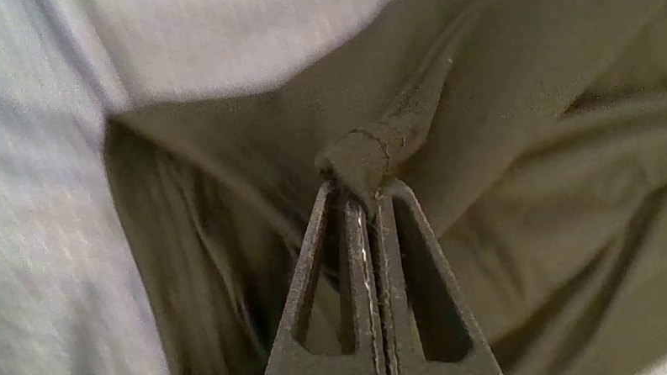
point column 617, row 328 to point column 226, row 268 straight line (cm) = 17
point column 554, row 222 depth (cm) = 22
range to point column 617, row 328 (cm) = 24
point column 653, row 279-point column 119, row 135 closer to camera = point column 119, row 135
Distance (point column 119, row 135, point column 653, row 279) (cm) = 24
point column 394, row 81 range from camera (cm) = 21
